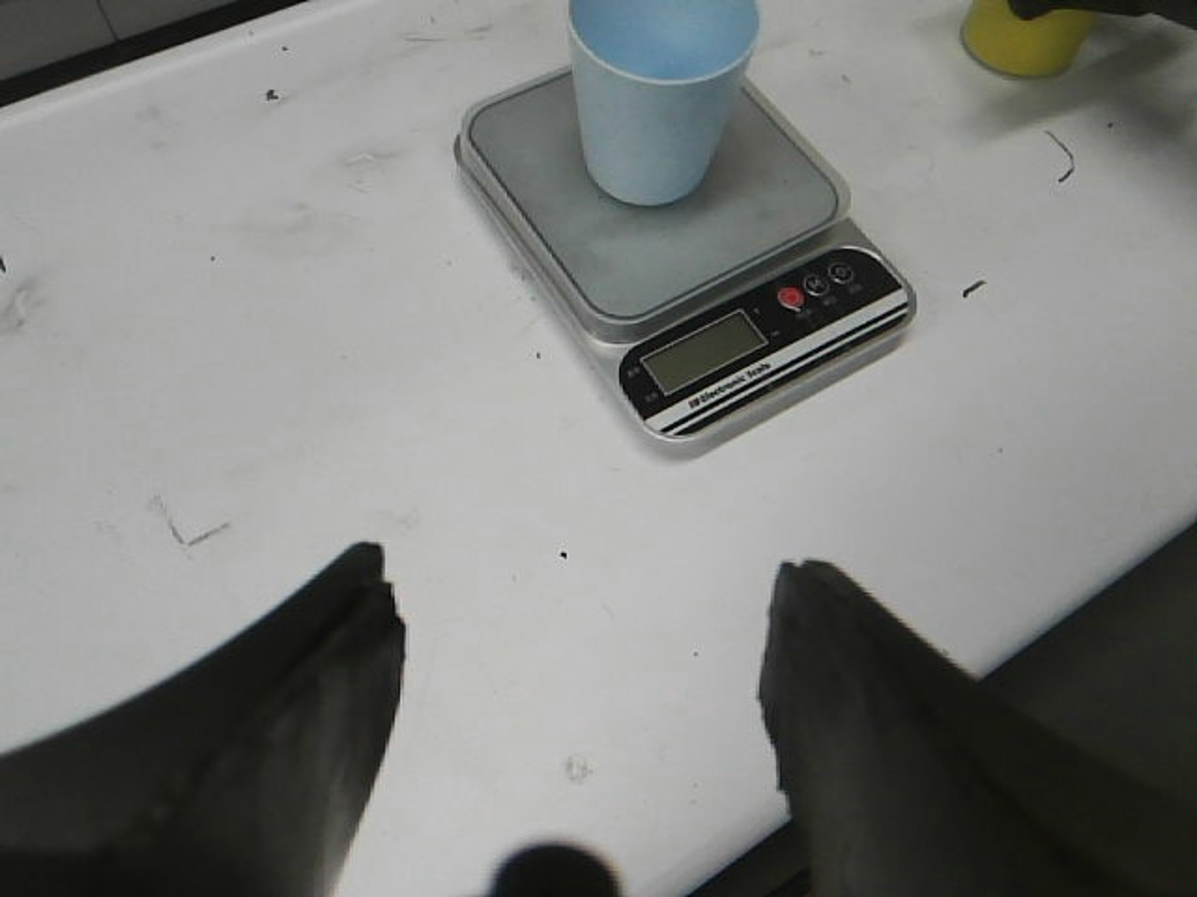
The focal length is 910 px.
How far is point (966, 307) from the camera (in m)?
0.44
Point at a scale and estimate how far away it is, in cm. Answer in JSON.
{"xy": [721, 303], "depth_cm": 41.2}
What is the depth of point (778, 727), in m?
0.11
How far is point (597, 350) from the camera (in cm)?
40.1
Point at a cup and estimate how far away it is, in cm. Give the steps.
Pixel: (655, 126)
Edges: (576, 102), (734, 102)
Apparent size = 734 − 576 = 158 px
Actual size ≈ 6.4 cm
Depth = focal length × actual size / apparent size = 910 × 6.4 / 158 = 36.9 cm
